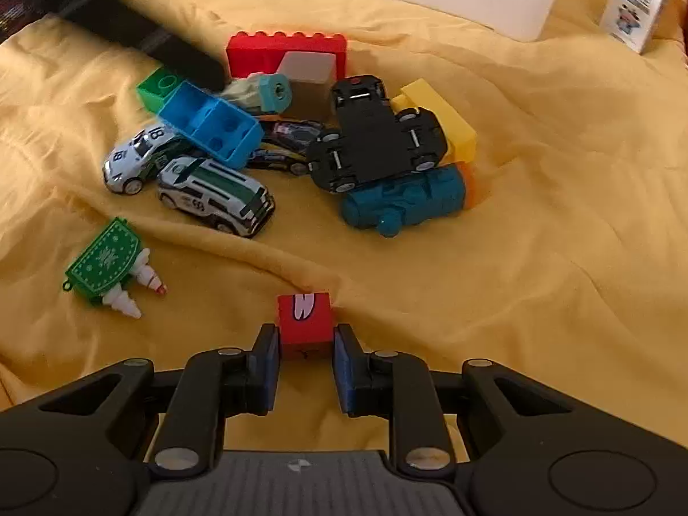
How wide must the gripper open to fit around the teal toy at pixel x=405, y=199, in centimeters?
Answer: 2.2 cm
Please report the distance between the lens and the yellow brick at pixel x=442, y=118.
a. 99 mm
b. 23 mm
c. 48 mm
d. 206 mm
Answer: d.
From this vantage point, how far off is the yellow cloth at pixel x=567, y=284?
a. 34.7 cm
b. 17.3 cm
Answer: b.
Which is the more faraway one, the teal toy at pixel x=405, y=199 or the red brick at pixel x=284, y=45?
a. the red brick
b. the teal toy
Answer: a.
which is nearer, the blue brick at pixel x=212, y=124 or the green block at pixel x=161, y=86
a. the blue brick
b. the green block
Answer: a.
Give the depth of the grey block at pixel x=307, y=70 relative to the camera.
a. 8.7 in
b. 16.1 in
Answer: a.
